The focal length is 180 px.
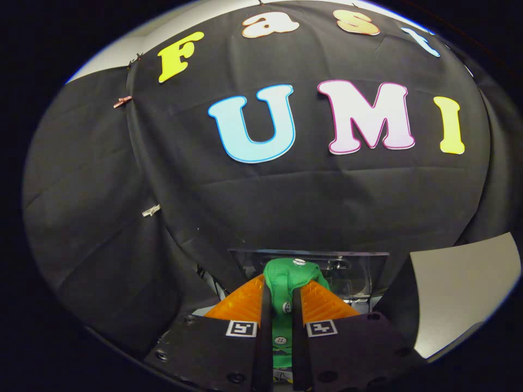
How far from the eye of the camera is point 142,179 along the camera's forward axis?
807mm

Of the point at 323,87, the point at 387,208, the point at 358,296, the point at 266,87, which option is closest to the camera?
the point at 358,296

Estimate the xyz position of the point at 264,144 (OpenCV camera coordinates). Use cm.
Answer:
(0.5, -21.6, 63.0)

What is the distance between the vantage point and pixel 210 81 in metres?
0.546

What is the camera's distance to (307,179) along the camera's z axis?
0.652m

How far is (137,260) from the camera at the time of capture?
731 mm

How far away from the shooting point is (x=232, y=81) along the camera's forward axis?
0.533 m

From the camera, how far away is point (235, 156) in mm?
679

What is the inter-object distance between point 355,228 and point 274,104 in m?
0.668

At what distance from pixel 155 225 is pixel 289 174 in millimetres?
783

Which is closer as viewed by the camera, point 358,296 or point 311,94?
point 358,296

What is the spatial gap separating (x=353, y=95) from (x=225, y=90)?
460mm

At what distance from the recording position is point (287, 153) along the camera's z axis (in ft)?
2.055

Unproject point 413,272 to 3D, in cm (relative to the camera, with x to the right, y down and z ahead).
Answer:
(27.4, 16.1, 20.8)

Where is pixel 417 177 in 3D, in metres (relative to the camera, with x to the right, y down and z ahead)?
(0.624, -0.097, 0.518)

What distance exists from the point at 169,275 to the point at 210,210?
0.597 meters

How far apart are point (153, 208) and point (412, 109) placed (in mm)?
1314

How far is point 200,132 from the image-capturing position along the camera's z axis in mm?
661

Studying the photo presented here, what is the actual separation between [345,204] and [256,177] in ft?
1.254

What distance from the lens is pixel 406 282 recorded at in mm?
222

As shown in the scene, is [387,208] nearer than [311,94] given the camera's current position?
No

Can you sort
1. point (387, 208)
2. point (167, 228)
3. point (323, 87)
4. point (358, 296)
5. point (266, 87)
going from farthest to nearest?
1. point (167, 228)
2. point (387, 208)
3. point (266, 87)
4. point (323, 87)
5. point (358, 296)
